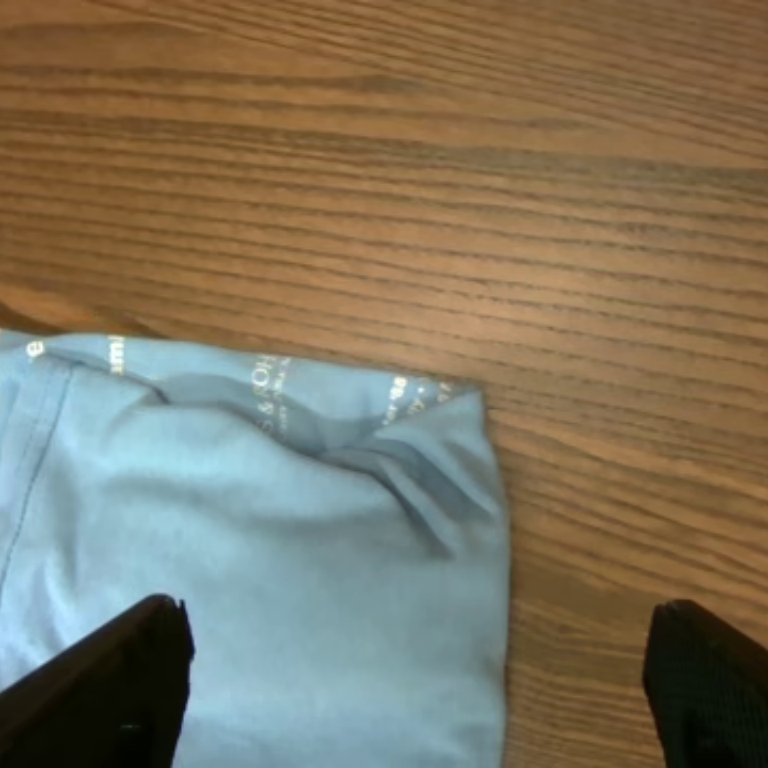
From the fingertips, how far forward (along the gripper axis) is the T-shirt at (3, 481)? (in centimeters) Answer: about 14.4 centimeters
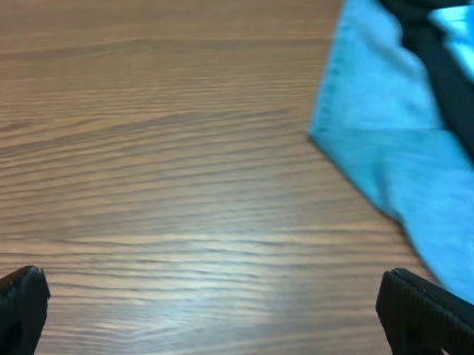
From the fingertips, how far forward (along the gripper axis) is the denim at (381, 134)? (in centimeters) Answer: about 22.9 centimeters
